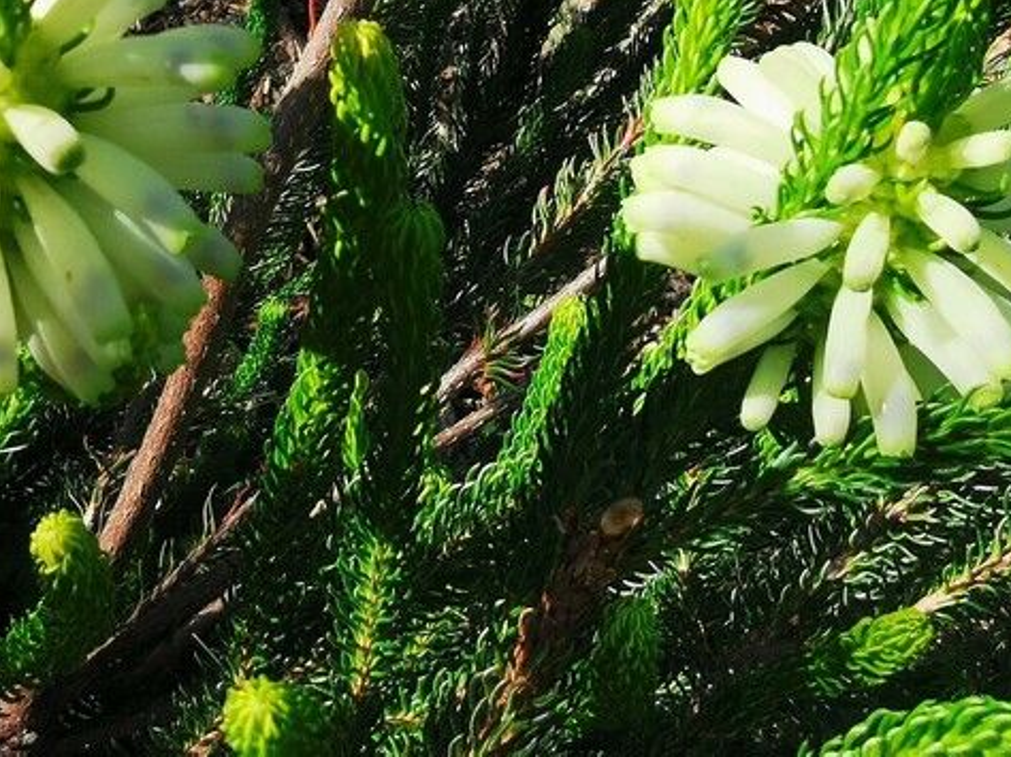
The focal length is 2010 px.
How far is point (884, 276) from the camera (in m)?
0.26
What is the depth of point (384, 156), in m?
0.27
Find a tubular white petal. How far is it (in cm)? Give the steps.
Pixel: (165, 58)
Edges: (58, 69), (257, 50)
Apparent size = sqrt((257 - 58)^2 + (69 - 50)^2) = 200 px
Actual size: about 2.5 cm
Depth = focal length * actual size / apparent size = 2010 * 2.5 / 200 = 25.1 cm
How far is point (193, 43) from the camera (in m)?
0.25
